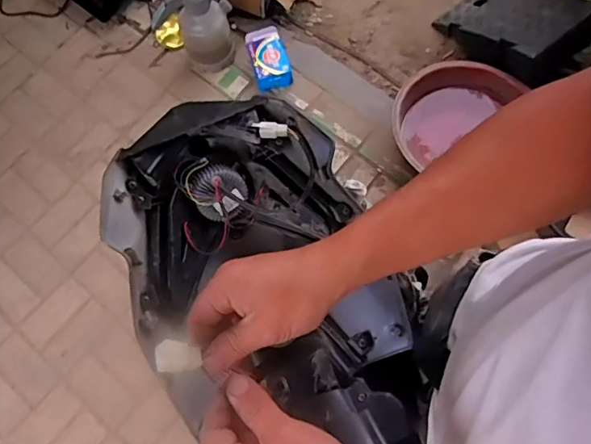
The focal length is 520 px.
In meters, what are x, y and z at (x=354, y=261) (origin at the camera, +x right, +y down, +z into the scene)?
(0.040, 0.027, 0.351)

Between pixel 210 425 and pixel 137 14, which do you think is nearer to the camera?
pixel 210 425

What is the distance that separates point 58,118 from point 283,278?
1.435m

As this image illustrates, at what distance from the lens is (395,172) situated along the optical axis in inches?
56.72

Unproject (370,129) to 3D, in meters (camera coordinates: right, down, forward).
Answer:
(0.215, -0.268, 1.494)

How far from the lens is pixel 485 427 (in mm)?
325

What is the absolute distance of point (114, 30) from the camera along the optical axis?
160.5cm

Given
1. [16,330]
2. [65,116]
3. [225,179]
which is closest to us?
[225,179]

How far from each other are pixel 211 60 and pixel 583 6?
0.994 metres

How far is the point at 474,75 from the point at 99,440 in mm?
1349

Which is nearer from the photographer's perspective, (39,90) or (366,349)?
(366,349)

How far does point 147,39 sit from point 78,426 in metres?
1.118

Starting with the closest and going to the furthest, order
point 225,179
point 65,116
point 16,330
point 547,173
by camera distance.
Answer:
point 547,173, point 225,179, point 16,330, point 65,116

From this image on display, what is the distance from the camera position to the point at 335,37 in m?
1.615

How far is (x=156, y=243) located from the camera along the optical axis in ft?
1.782

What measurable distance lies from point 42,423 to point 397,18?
1.518m

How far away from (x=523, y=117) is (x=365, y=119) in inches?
47.09

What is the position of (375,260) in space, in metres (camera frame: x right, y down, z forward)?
(0.054, 0.026, 0.356)

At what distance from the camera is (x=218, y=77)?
1.548 metres

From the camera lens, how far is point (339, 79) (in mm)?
1546

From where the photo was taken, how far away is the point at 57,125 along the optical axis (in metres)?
1.541

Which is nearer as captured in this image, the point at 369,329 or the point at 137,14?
the point at 369,329

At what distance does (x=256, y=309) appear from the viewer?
0.358 m
